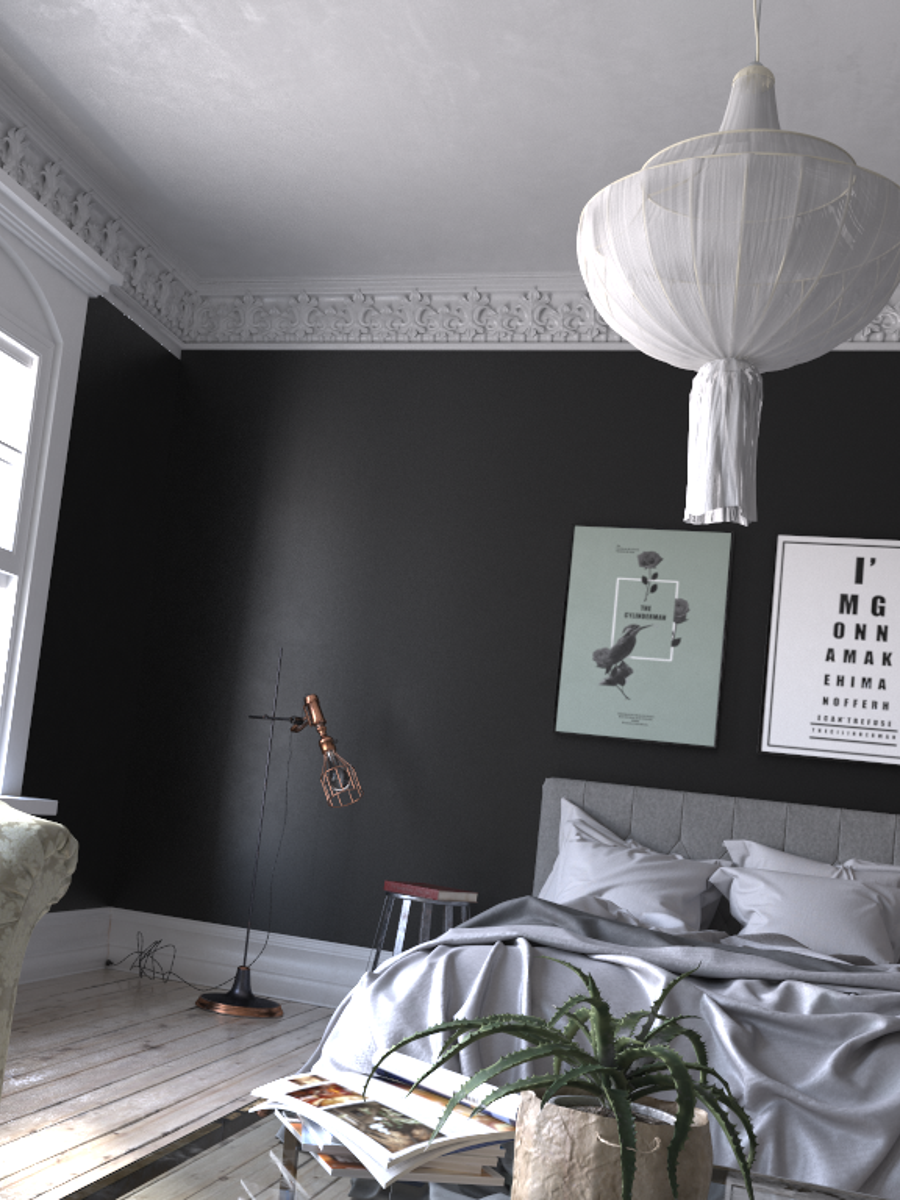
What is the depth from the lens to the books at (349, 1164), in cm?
210.0
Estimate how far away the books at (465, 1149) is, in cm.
210.1
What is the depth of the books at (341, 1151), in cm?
208.6
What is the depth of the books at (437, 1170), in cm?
205.5
